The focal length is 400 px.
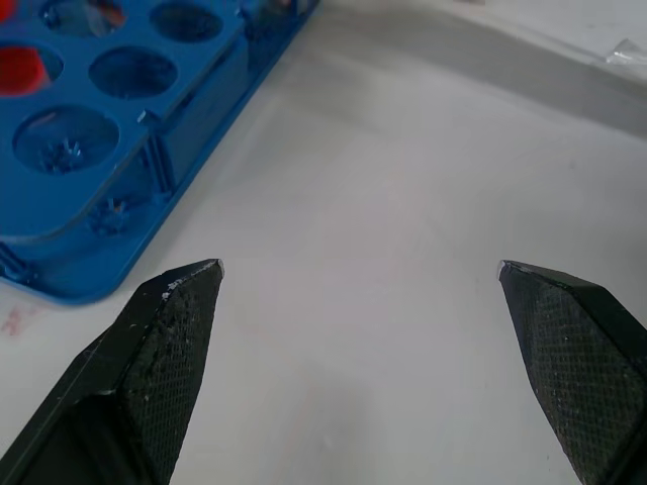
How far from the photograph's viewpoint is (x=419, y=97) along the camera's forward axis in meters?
0.23

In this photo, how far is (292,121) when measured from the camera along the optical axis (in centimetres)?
20.9

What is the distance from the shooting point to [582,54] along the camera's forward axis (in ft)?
0.94

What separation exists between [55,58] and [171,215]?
71mm

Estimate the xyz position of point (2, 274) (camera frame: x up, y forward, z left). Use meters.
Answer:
(-0.011, 0.138, 0.113)

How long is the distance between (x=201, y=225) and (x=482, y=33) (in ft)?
0.80

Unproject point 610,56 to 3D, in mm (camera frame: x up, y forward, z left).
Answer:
(140, 292, -212)

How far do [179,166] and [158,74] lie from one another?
36 mm

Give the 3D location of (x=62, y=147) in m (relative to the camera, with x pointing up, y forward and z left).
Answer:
(0.036, 0.145, 0.096)

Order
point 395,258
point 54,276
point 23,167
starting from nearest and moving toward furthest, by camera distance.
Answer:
point 23,167, point 54,276, point 395,258

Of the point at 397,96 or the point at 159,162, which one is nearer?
the point at 159,162

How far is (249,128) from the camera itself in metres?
0.20

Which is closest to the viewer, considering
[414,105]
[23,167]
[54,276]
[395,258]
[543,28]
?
[23,167]

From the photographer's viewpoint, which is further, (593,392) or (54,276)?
(54,276)

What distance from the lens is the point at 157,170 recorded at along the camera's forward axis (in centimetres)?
15.4

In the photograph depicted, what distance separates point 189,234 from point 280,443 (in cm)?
8.9

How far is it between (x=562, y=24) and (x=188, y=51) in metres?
0.30

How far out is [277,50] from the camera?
0.23m

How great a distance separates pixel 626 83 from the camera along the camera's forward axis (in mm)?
276

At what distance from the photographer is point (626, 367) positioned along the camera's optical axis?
6.0 centimetres

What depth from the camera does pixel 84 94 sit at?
0.13 m

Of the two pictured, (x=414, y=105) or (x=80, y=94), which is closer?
(x=80, y=94)

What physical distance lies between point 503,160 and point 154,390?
209mm
